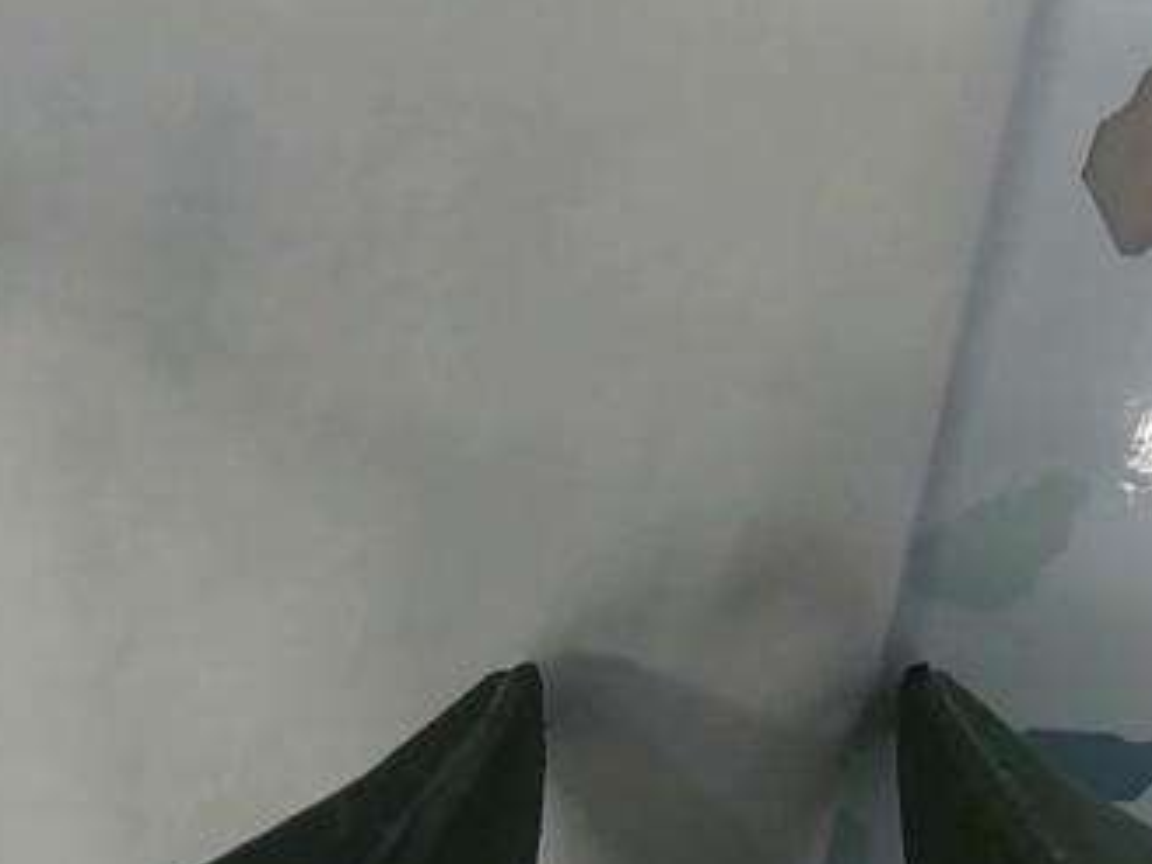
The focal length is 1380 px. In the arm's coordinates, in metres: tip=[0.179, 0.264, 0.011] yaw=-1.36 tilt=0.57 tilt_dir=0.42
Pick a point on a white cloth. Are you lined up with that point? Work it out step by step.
White cloth: pixel (348, 169)
Where the gripper would land: (724, 692)
Error right in the picture ≈ -0.037 m
Error up in the picture ≈ 0.056 m
Picture right, in the arm's axes = (cos(yaw), sin(yaw)) = (cos(-1.36), sin(-1.36)) = (0.209, -0.978)
Picture up, in the arm's axes = (-sin(yaw), cos(yaw)) = (0.978, 0.209)
Move = error right × picture right + error up × picture up = -0.037 × (0.209, -0.978) + 0.056 × (0.978, 0.209) = (0.047, 0.048) m
Goal = tip + move = (0.179, 0.264) + (0.047, 0.048) = (0.226, 0.312) m
Distance to move = √(0.047² + 0.048²) = 0.067 m
Lined up (within 0.02 m)? 0.067 ≥ 0.02, so no
